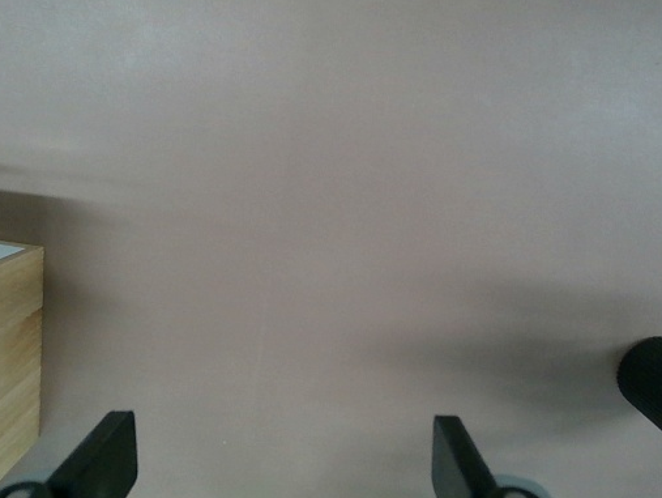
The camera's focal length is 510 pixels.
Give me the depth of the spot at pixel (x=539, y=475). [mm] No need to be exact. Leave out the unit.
644
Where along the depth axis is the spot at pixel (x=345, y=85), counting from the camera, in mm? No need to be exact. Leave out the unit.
537
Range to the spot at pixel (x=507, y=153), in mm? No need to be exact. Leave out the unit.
553
